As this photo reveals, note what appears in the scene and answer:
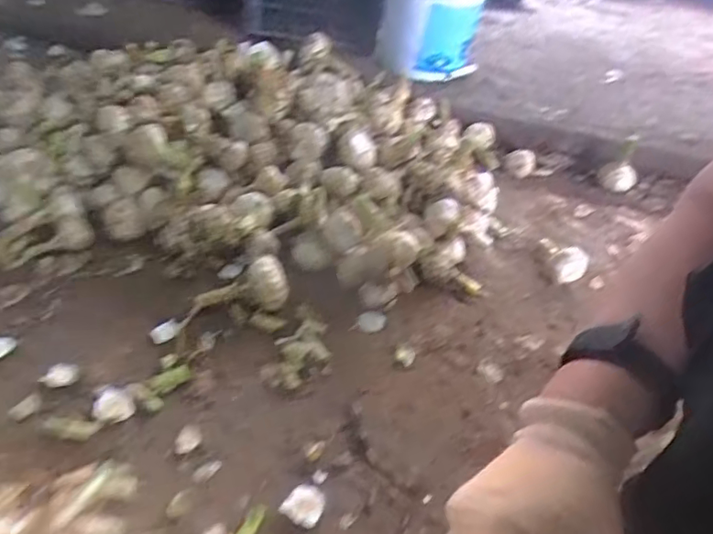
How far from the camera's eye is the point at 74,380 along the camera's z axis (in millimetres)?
607

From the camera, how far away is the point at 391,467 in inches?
22.23

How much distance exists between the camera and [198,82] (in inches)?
39.54

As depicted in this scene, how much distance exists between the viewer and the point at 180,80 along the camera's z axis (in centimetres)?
95.3

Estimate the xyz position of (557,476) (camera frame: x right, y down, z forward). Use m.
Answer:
(0.107, 0.112, 0.299)

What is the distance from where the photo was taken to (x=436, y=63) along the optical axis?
1.162 meters

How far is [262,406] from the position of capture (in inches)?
24.36

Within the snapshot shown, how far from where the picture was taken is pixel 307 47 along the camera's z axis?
1215mm

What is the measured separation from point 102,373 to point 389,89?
0.756 m

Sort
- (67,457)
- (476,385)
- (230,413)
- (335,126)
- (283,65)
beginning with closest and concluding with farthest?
(67,457)
(230,413)
(476,385)
(335,126)
(283,65)

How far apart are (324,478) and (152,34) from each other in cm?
172.1

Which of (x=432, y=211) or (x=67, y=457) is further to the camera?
(x=432, y=211)

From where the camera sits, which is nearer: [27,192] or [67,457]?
[67,457]

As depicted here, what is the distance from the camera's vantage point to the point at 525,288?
2.738 feet

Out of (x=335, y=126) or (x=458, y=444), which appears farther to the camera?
(x=335, y=126)

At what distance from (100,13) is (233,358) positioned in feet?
4.103

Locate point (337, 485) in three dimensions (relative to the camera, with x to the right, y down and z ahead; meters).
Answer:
(-0.019, 0.215, 0.541)

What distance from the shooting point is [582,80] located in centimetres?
129.6

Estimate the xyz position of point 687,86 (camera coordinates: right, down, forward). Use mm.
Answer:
(768, -419, 1306)

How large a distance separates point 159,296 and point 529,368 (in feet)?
1.649

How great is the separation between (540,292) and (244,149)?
526 mm

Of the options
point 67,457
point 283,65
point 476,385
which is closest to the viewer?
point 67,457

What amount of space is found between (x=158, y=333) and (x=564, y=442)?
1.715 feet
